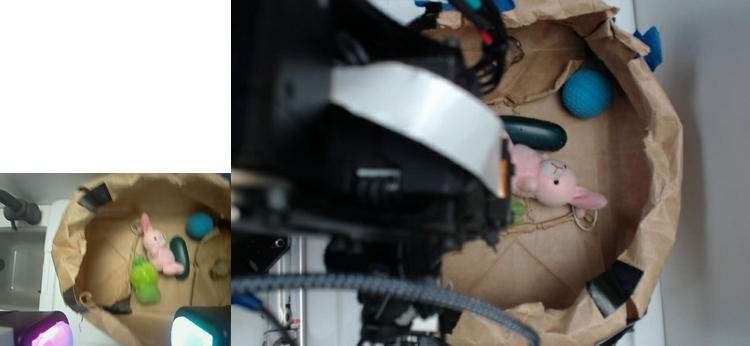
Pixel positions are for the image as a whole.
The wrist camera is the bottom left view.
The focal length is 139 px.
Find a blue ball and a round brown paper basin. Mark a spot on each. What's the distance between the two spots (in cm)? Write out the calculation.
Blue ball: at (199, 225), depth ≈ 20.8 cm
Round brown paper basin: at (69, 252), depth ≈ 15.1 cm
Gap in the image plane ≈ 18.7 cm
Depth gap = 20.8 - 15.1 = 5.7 cm
Straight-line distance = √(gap in the image plane² + depth gap²) = √(18.7² + 5.7²) = 19.5 cm
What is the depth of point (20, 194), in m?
0.251
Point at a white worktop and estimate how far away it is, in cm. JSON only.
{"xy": [52, 219], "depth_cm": 26.5}
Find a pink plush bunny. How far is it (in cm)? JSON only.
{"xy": [159, 249], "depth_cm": 20.2}
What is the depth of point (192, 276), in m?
0.228
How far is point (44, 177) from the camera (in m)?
0.220
